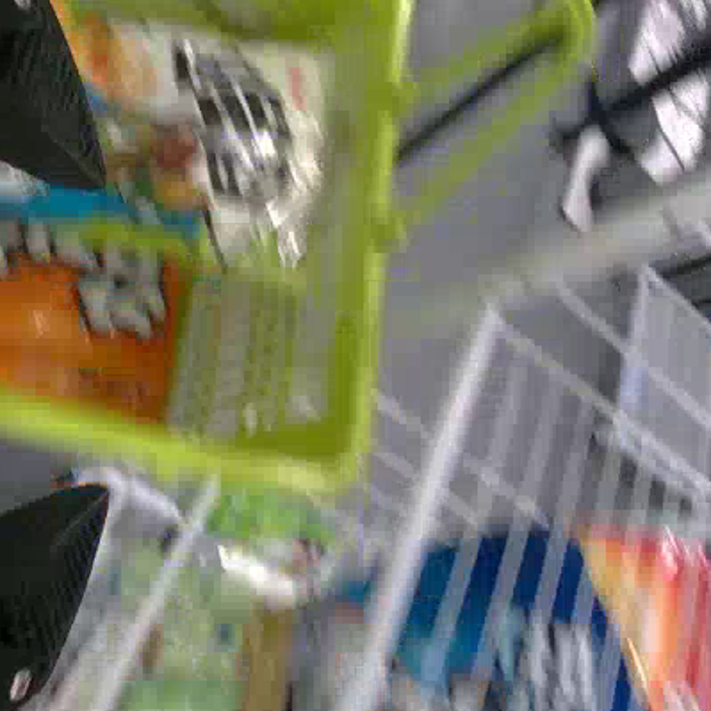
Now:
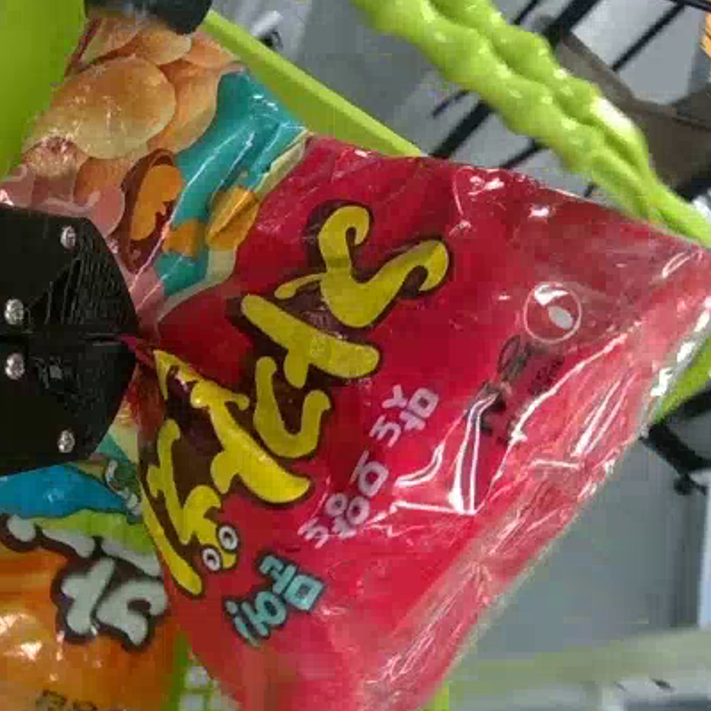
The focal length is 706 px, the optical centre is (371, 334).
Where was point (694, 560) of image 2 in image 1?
[621, 340]
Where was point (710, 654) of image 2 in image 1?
[556, 252]
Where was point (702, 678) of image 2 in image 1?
[551, 270]
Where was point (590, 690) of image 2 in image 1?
[478, 298]
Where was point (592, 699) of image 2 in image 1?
[479, 304]
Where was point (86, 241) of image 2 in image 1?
moved
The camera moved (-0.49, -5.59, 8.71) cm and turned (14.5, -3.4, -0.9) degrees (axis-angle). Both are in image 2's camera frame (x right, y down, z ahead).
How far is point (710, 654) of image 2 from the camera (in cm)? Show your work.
Same point in image 1: (556, 252)
Lens distortion: small
With the camera's turn undone = (556, 252) rotated by (-14.5, 3.4, 0.9) degrees = (602, 435)
Parallax in y = 435 − 654 = -219 px
Pixels from centre = 435 − 334 = 101 px
Depth = (focal length × move down − pixels from centre × move ahead) / parallax = (706 × (-5.59) − 101 × 8.71) / (-219) = (-3946.54 − 879.71) / (-219) = -4826.25 / (-219) = 22.0 cm
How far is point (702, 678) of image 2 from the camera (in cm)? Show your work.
Same point in image 1: (551, 270)
Lens distortion: small
With the camera's turn undone = (551, 270) rotated by (-14.5, 3.4, 0.9) degrees = (598, 454)
Parallax in y = 454 − 678 = -224 px
Pixels from centre = 454 − 334 = 120 px
Depth = (focal length × move down − pixels from centre × move ahead) / parallax = (706 × (-5.59) − 120 × 8.71) / (-224) = (-3946.54 − 1045.2) / (-224) = -4991.74 / (-224) = 22.3 cm
